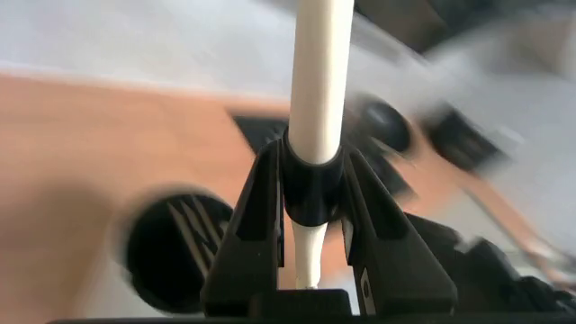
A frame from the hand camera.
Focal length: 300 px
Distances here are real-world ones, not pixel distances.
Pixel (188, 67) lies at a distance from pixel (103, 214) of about 47.1cm.
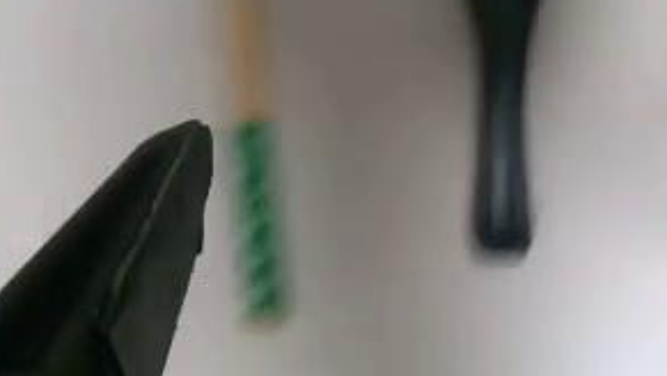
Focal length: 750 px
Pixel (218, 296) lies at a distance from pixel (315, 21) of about 11.2cm.
